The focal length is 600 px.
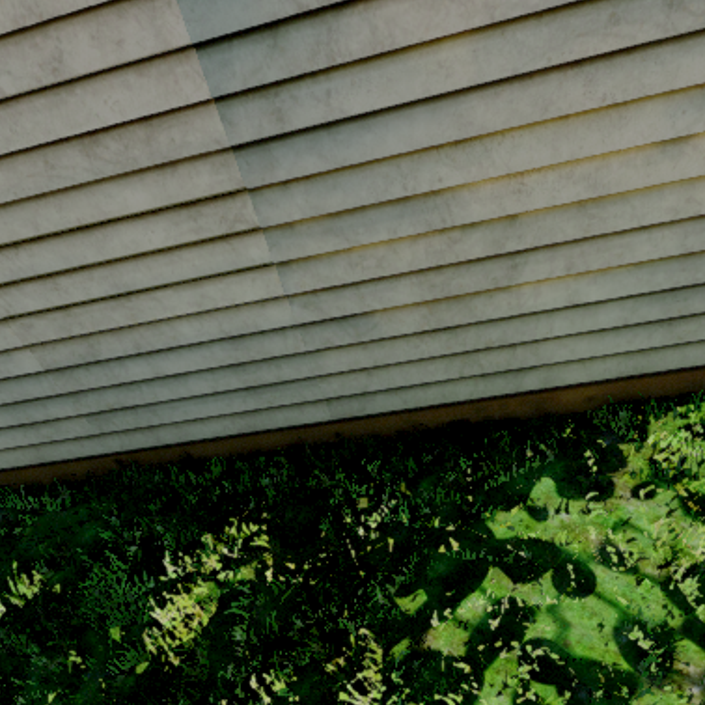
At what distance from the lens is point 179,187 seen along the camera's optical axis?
3566mm

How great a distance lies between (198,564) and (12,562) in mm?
1739

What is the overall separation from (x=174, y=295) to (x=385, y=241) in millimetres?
1452

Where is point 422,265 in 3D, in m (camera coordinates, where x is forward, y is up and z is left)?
(3.89, 0.52, -0.44)

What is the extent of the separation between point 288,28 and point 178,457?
351 cm

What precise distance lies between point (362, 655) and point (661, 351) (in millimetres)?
2971

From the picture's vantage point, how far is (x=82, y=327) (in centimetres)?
423

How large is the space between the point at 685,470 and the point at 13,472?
5.61 metres

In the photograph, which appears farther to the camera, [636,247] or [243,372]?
[243,372]

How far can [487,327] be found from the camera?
4.22 metres

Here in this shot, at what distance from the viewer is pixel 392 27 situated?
305 cm

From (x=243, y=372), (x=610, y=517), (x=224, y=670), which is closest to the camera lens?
(x=224, y=670)

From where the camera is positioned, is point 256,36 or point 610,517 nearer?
point 256,36

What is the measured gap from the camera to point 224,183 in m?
3.55

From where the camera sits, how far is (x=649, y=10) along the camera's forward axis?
3.01 m

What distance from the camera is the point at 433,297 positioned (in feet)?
13.3

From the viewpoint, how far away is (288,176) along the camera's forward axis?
138 inches

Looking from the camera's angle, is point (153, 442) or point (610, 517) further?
point (153, 442)

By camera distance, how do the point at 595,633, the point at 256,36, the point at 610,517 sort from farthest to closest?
the point at 610,517 > the point at 595,633 > the point at 256,36

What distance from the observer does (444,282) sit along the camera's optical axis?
3.98m

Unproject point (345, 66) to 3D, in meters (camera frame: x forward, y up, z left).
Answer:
(3.17, 1.39, 0.04)

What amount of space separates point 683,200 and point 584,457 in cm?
184

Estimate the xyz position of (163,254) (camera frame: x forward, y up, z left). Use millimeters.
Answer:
(3861, 596, 1205)
